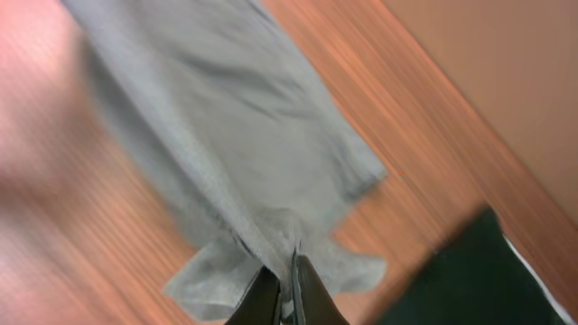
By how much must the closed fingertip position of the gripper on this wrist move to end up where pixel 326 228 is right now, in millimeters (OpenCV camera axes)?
(57, 59, 315)

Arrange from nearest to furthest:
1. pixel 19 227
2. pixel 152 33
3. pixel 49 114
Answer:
1. pixel 19 227
2. pixel 49 114
3. pixel 152 33

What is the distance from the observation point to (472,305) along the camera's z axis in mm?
433

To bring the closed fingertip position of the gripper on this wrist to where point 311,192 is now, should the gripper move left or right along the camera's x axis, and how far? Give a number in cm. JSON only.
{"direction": "right", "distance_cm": 3.5}

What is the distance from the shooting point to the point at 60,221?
1.064 feet

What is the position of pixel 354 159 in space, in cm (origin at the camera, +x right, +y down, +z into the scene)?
(10.2, -0.4, 43.9)

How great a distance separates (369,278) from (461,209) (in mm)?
213

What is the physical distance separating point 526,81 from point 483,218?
9.03 inches

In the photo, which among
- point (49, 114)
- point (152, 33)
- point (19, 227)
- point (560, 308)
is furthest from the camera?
point (560, 308)

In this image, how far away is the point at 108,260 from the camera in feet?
1.077

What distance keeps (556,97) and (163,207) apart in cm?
59.4

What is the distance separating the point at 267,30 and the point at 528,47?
39.2cm

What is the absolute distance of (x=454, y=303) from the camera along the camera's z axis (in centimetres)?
42.5

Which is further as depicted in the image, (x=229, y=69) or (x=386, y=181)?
(x=386, y=181)

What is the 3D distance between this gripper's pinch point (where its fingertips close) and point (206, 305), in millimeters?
293

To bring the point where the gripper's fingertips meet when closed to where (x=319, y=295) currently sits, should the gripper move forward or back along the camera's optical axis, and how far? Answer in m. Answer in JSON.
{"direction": "back", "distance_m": 0.030}

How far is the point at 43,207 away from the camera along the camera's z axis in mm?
323

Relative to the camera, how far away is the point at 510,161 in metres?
0.551

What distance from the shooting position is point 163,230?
0.349 meters

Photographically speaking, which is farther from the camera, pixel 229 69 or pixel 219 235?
pixel 229 69

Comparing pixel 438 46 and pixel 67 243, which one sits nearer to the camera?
pixel 67 243

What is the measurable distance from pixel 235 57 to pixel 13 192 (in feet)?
1.006

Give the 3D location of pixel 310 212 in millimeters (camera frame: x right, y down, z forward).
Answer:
(33, 70, 406)

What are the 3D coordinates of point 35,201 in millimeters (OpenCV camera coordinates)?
(-278, 44, 322)

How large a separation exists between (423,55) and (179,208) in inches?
20.00

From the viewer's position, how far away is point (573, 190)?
0.518 m

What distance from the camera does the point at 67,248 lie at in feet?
1.049
